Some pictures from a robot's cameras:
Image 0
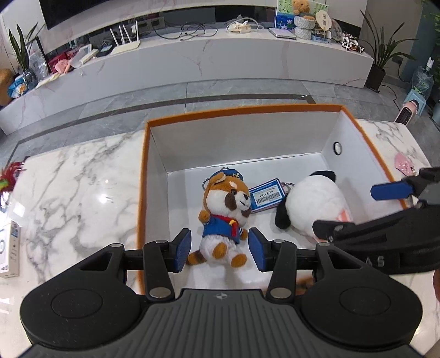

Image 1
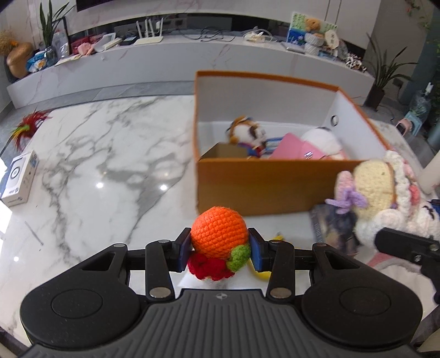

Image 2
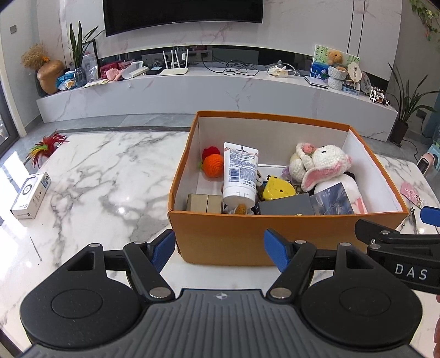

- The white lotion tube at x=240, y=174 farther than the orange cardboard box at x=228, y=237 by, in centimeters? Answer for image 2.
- About 7 centimetres.
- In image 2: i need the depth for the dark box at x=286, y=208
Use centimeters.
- About 26 centimetres.
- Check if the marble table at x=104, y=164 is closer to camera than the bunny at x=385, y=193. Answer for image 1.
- No.
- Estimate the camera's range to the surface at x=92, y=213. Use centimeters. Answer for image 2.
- About 32 centimetres.
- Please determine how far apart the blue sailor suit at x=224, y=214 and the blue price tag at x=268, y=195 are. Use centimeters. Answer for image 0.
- About 9 centimetres.
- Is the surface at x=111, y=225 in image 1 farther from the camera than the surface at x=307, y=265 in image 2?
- Yes.
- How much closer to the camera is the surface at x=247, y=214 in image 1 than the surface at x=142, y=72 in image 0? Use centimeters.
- 83 centimetres.
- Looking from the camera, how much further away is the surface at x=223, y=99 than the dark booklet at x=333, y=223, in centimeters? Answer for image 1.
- About 10 centimetres.
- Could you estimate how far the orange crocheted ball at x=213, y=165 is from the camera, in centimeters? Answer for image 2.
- About 35 centimetres.
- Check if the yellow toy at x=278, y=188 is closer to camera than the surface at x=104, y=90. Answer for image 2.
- Yes.
